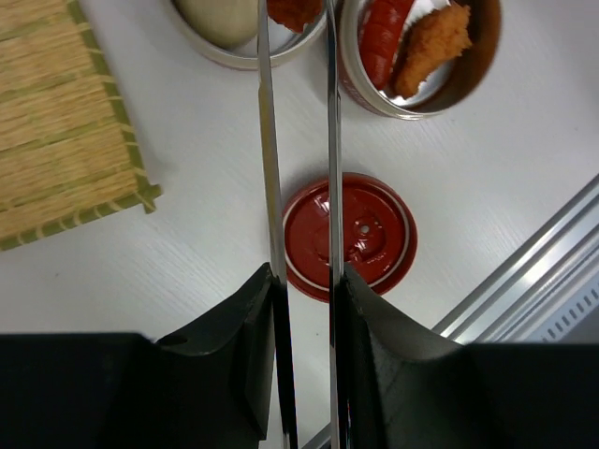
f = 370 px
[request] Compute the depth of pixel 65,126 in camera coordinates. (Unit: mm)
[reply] 257 millimetres.
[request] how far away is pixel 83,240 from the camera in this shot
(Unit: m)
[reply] 0.289 metres.
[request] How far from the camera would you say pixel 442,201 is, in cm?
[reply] 34.3 centimetres.
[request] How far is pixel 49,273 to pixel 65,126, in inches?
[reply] 4.7 inches.
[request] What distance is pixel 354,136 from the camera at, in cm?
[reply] 30.8 centimetres.
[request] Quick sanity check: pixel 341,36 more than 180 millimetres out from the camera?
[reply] Yes.
